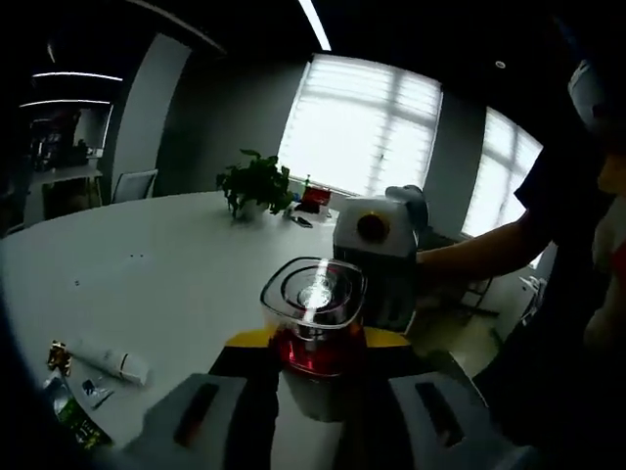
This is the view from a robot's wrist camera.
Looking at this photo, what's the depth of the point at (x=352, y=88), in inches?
The depth is 82.5 in.
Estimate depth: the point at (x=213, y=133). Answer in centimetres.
I'd estimate 249.3 cm.
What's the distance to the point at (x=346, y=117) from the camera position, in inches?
About 86.6 in from the camera.
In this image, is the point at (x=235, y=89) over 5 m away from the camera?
no
